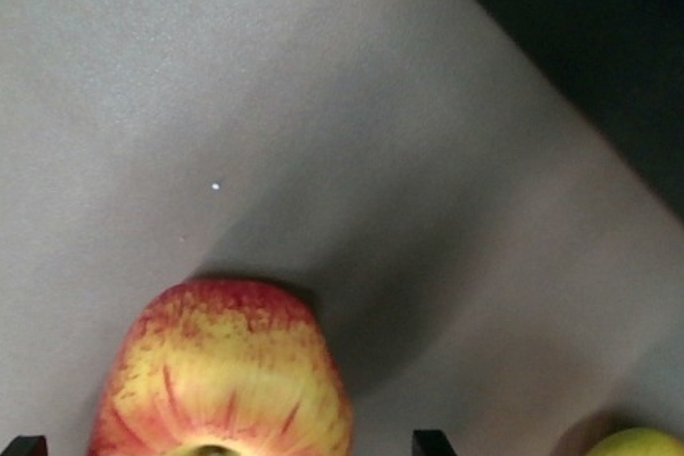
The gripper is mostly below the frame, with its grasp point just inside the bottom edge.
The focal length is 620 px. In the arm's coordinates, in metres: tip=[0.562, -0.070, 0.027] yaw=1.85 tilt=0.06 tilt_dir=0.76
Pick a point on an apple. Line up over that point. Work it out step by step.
Apple: pixel (218, 399)
Going straight down, the gripper lands at: (234, 446)
Error right in the image ≈ -0.001 m
Error up in the image ≈ 0.024 m
Image right, in the arm's axes = (cos(yaw), sin(yaw)) = (cos(1.85), sin(1.85)) = (-0.276, 0.961)
Image up, in the arm's axes = (-sin(yaw), cos(yaw)) = (-0.961, -0.276)
Move = error right × image right + error up × image up = -0.001 × (-0.276, 0.961) + 0.024 × (-0.961, -0.276) = (-0.023, -0.008) m
New position = tip + move = (0.562, -0.070) + (-0.023, -0.008) = (0.539, -0.078) m
Length of the move = √((-0.023)² + (-0.008)²) = 0.024 m
Lined up to begin with (within 0.02 m)? 0.024 ≥ 0.02, so no
